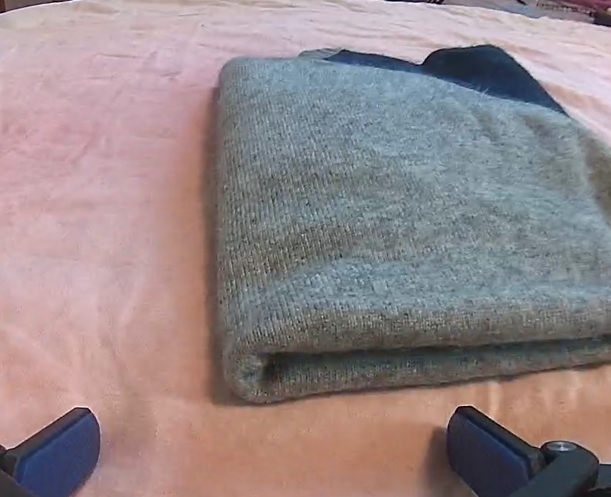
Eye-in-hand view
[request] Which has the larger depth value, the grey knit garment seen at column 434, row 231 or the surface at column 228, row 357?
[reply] I think the grey knit garment seen at column 434, row 231.
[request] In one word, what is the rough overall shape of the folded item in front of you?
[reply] Rectangular
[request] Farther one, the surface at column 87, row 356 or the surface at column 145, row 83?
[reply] The surface at column 145, row 83 is further.
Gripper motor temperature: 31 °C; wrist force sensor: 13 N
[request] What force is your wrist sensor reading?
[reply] 13 N
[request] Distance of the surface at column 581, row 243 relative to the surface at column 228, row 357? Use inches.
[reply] Around 5 inches.
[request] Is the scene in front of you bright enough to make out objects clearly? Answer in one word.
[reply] Yes
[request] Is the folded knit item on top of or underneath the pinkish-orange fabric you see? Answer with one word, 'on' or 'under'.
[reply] On
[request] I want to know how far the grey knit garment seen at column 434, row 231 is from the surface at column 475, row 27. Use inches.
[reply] Straight line: 21 inches.
